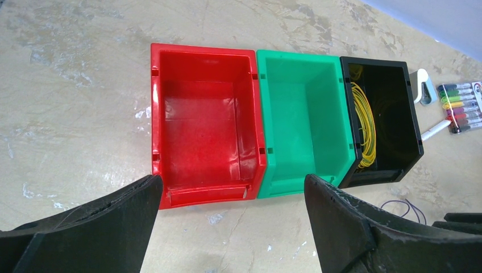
### If a hook dragged the black bin at (380, 76) horizontally until it lined up with the picture's centre, would it move left or right? Format: JSON
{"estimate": "left"}

### To tow the black bin at (380, 76) closer to the centre of the photo, which side of it should the rope be tied to, right or left? Format: JSON
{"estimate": "left"}

